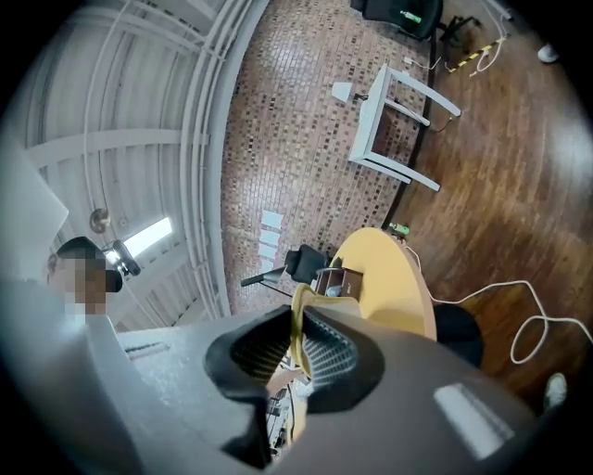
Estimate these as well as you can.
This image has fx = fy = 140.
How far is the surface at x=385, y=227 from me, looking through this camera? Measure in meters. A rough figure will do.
1.6 meters
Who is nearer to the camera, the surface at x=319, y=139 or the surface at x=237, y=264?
the surface at x=319, y=139
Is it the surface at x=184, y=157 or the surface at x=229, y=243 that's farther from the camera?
the surface at x=229, y=243
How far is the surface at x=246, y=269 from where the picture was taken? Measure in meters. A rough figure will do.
2.5 meters
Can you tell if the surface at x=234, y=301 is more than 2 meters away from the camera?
yes
